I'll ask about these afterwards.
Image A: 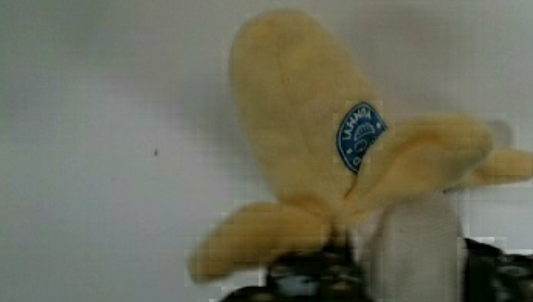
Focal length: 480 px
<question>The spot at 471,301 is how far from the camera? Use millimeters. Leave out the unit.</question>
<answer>139</answer>
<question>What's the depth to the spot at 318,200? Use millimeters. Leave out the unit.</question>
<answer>157</answer>
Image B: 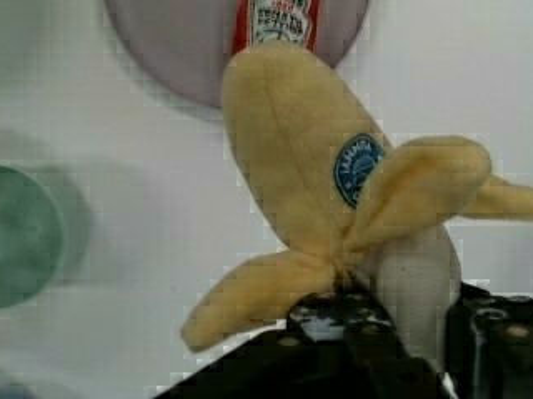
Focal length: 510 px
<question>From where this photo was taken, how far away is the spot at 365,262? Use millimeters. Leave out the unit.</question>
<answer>148</answer>
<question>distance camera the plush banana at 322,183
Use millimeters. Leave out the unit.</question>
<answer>161</answer>
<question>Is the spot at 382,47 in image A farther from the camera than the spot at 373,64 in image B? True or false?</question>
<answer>False.</answer>
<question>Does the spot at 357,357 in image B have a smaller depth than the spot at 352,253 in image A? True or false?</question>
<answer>True.</answer>
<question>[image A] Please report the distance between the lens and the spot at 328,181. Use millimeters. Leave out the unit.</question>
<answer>158</answer>
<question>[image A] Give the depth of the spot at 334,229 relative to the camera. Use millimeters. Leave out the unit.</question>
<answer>153</answer>
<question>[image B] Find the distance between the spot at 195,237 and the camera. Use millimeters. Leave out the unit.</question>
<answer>502</answer>
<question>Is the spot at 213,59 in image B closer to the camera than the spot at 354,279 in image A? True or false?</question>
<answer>False.</answer>
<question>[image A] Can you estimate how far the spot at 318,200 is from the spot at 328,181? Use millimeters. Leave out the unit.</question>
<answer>7</answer>
